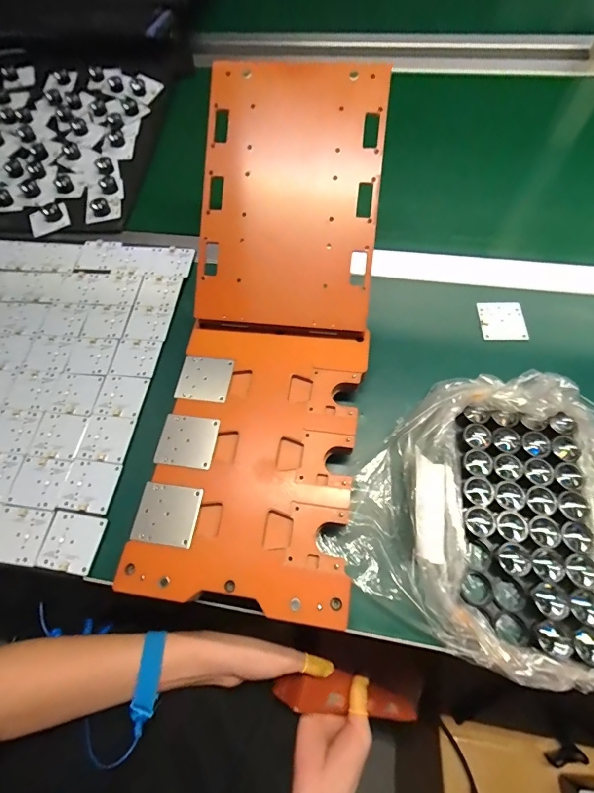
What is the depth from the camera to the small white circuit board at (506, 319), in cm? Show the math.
Edge pixels: (479, 321), (525, 321)
Real size across the view ≈ 4.9 cm
Size in the image = 525 - 479 = 46 px
Focal length ≈ 380 px
Distance = focal length × real size / size in the image = 380 × 4.9 / 46 = 40.5 cm
